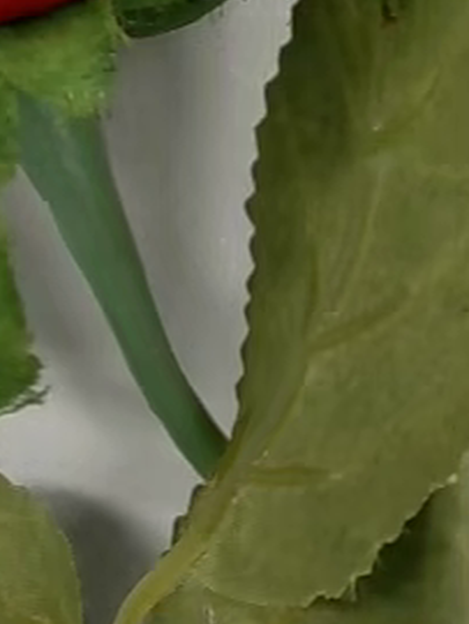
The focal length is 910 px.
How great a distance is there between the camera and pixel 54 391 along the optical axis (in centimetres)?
9.8

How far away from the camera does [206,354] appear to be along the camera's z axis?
9.6cm

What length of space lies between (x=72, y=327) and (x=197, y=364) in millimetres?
14

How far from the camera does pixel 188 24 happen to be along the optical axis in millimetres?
92

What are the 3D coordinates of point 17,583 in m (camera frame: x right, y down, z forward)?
(-0.021, 0.027, 0.090)

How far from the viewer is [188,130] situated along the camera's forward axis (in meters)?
0.094

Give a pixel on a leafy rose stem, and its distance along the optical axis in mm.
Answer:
(118, 290), 92 mm

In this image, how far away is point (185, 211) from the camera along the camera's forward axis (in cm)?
9.4

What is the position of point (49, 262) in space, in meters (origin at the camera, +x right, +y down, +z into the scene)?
(-0.019, -0.005, 0.096)

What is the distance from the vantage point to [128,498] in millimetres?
99

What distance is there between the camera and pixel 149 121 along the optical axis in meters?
0.094

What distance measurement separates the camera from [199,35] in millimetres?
92
